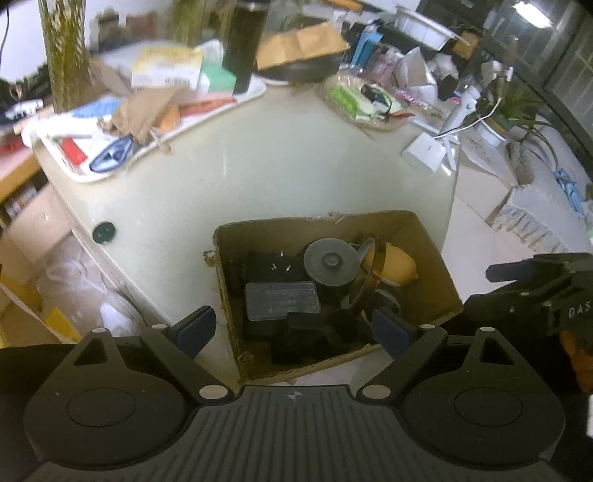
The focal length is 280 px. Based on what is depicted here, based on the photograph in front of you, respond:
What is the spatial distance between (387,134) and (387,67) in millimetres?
337

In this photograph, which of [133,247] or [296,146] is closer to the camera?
[133,247]

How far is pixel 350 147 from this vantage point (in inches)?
19.43

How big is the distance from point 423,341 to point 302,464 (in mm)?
64

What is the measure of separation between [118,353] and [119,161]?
12.32 inches

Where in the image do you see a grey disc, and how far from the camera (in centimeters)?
(332, 261), 27.9 centimeters

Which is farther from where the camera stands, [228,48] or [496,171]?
[496,171]

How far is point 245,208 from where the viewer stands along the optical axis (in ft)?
1.145

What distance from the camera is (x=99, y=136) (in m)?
0.281

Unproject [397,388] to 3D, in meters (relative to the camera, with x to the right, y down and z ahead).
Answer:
(0.026, 0.036, 0.060)

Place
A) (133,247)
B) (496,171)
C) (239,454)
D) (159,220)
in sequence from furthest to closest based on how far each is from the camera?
(496,171) → (159,220) → (133,247) → (239,454)

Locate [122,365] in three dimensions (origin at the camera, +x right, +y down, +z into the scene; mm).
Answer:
(-50, 34, 63)

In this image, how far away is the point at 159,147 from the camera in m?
0.337

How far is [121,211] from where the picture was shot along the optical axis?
0.296 meters

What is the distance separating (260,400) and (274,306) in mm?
184

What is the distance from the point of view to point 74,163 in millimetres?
295

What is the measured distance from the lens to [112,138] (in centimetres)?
28.4

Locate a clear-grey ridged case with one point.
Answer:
(282, 300)

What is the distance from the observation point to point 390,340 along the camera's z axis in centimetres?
11.6
